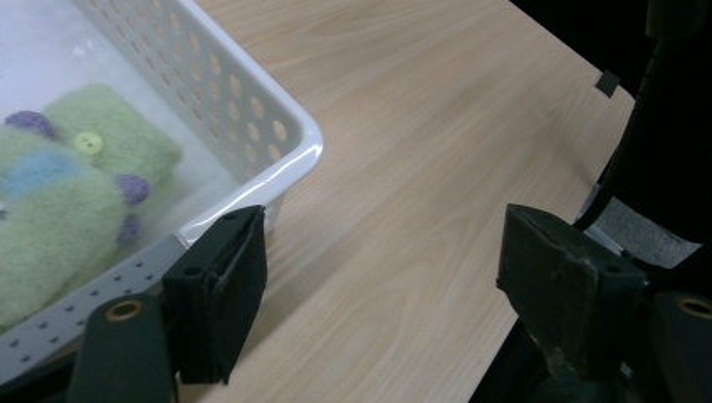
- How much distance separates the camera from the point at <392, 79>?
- roughly 303 millimeters
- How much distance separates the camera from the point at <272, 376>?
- roughly 169 millimeters
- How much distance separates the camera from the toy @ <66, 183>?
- roughly 139 millimeters
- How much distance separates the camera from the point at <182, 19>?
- roughly 162 millimeters
